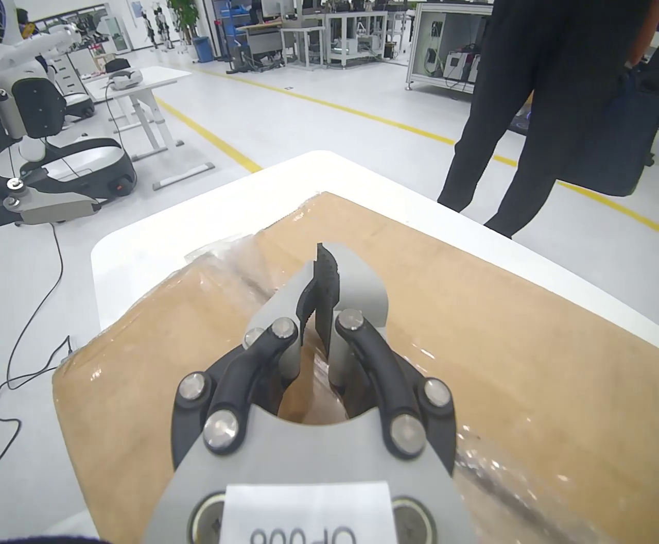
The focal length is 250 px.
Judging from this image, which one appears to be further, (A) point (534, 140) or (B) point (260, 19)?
(B) point (260, 19)

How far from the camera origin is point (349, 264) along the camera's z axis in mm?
107

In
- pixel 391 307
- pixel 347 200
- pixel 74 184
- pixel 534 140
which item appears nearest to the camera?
pixel 391 307

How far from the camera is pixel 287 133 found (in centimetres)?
223.2

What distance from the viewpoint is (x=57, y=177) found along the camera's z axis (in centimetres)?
135.8

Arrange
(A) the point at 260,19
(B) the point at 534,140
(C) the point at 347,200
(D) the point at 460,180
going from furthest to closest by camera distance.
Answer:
(A) the point at 260,19
(D) the point at 460,180
(B) the point at 534,140
(C) the point at 347,200

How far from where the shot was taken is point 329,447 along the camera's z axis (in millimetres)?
55

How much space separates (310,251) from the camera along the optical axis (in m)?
0.173

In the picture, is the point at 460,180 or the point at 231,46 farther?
the point at 231,46

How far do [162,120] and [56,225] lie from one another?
0.997 metres

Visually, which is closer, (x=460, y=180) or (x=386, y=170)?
(x=460, y=180)

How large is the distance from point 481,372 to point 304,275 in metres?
0.094

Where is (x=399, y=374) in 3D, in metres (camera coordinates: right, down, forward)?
(0.023, 0.032, 0.070)

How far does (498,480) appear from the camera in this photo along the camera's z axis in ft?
0.270

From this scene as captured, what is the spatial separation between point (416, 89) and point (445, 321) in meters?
3.670

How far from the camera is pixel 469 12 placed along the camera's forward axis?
2.169 m

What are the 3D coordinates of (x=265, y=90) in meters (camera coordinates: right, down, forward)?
(-0.730, -2.328, 3.268)

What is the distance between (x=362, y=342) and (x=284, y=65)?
218.23 inches

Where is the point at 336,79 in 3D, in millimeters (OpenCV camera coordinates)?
(244, -2610, 3417)

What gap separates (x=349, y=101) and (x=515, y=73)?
93.85 inches

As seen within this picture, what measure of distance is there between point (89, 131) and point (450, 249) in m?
3.993

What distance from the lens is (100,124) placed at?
2.778 meters

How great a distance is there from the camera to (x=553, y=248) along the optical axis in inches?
44.86
